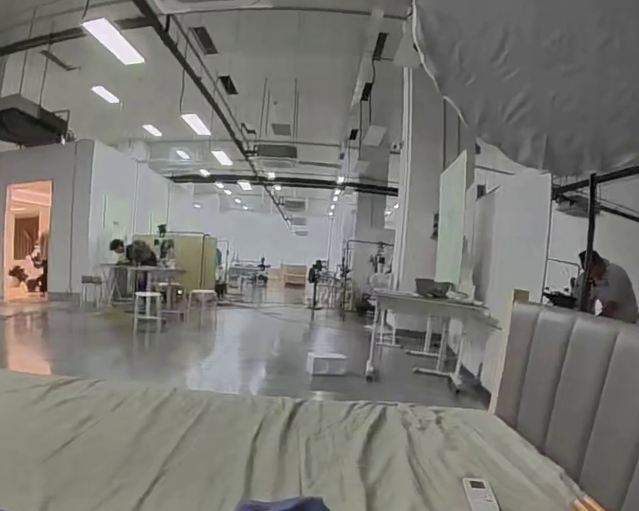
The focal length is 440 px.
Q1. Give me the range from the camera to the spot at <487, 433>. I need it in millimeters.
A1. 1035 mm.

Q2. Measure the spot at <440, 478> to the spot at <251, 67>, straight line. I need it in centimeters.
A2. 869.0 cm.

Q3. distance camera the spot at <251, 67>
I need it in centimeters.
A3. 824.4 cm.

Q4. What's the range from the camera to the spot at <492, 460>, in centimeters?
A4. 85.9 cm.

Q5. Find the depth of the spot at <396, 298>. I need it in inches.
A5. 140.7 in.

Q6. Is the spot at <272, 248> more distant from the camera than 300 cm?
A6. Yes.

